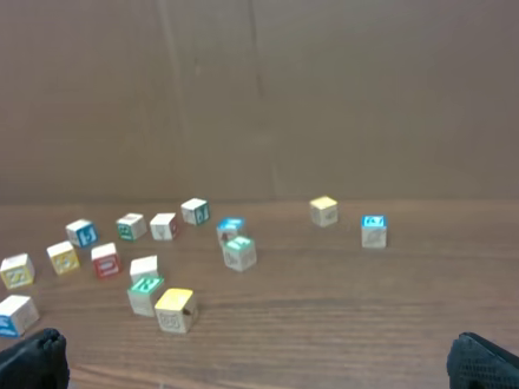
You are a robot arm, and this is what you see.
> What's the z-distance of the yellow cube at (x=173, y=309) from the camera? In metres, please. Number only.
0.370
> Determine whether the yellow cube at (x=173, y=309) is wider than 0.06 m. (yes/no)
No
